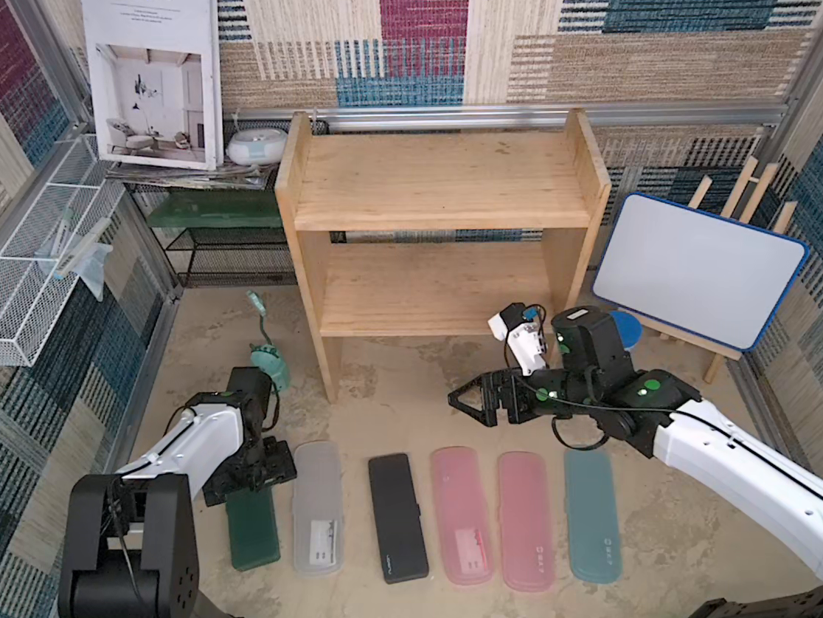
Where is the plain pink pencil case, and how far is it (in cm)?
(524, 503), 91.0 cm
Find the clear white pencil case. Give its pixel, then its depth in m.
(318, 512), 0.894 m
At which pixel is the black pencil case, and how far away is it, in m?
(400, 531), 0.864 m
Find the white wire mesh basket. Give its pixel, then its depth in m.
(7, 321), 0.715 m
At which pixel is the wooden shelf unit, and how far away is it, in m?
(389, 233), 1.191 m
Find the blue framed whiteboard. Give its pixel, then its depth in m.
(655, 244), 0.969 m
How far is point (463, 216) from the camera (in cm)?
70.9
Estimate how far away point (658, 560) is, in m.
0.854
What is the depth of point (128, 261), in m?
1.128
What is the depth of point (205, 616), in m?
0.580
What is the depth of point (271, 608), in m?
0.819
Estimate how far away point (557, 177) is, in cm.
76.0
